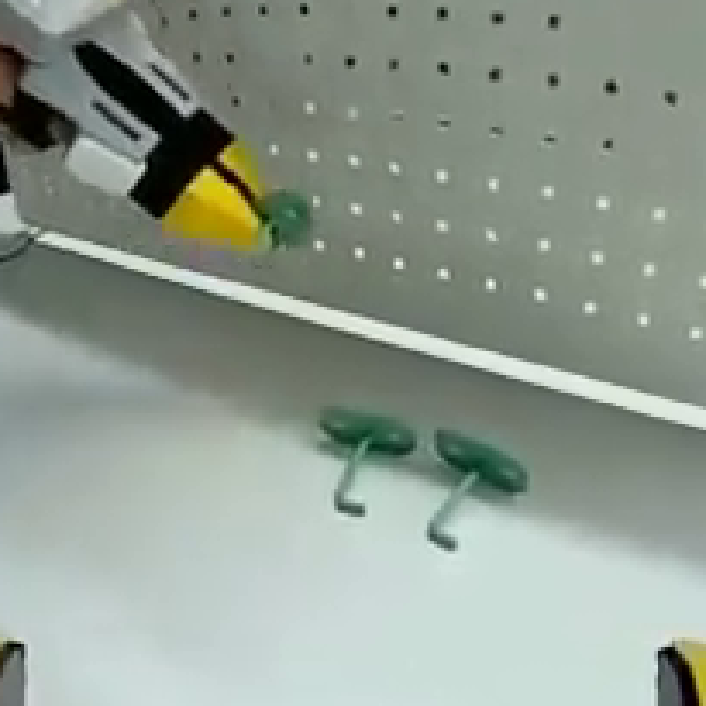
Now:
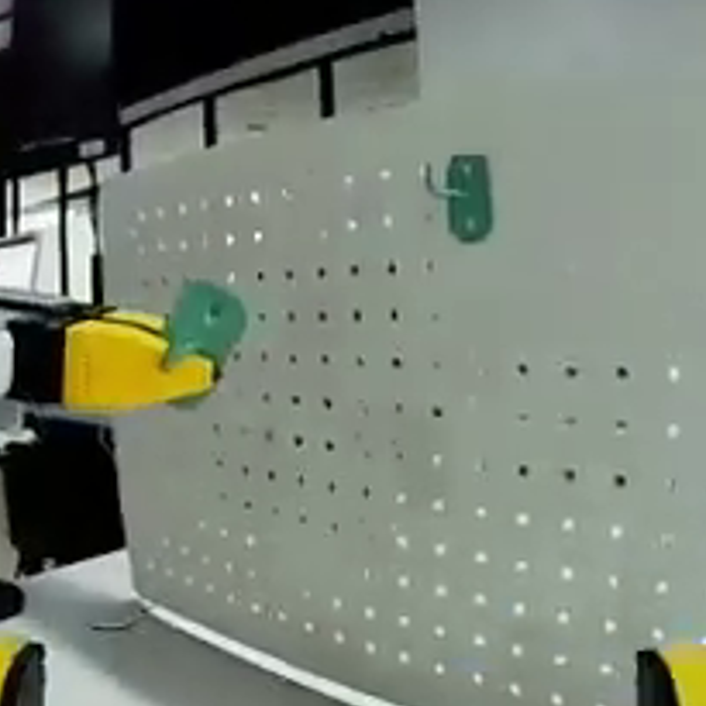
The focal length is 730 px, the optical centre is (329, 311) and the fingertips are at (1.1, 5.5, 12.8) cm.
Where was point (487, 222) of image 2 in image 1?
out of view
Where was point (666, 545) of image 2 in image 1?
[550, 145]
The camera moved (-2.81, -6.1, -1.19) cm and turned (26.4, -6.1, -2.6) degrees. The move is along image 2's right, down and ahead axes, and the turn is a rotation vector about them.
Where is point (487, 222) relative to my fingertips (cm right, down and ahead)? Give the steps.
Same point in image 1: out of view, so can't triangulate
Estimated depth ≈ 35.8 cm
Right of the camera ≈ 7.9 cm
Down from the camera ≈ -4.5 cm
From the fingertips = (right, down, depth) - fingertips = (7.9, -4.5, 35.8) - (1.1, 5.5, 12.8) = (6.8, -10.0, 23.0) cm
Would closing now pinch that exact spot? no
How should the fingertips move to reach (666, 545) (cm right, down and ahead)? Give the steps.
Same point in image 1: (550, 145)
Lens distortion: too large to triangulate
Estimated depth ≈ 30.4 cm
Right of the camera ≈ 15.8 cm
Down from the camera ≈ 11.0 cm
From the fingertips = (right, down, depth) - fingertips = (15.8, 11.0, 30.4) - (1.1, 5.5, 12.8) = (14.7, 5.5, 17.6) cm
Would closing now pinch that exact spot? no
